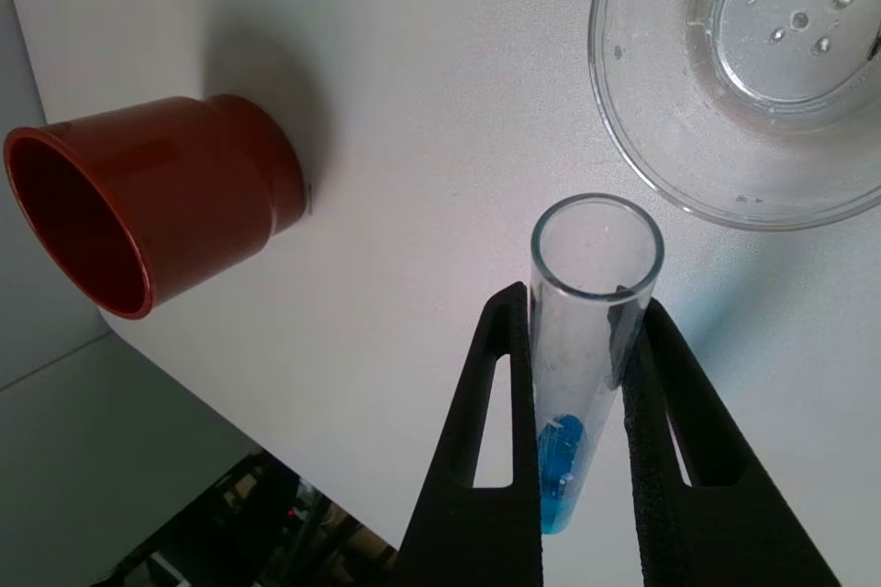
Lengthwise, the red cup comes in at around 0.114 metres.
